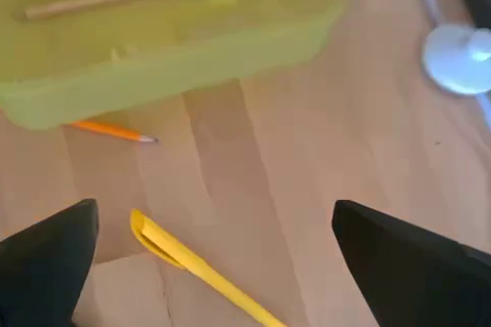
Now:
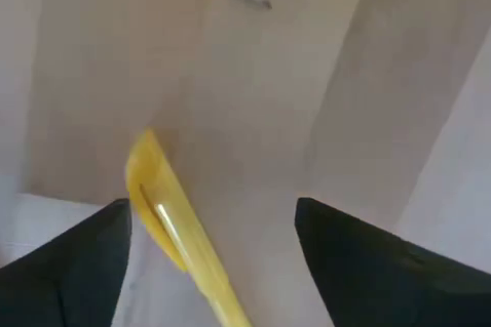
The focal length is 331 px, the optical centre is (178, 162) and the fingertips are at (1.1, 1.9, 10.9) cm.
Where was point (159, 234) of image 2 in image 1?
[157, 251]
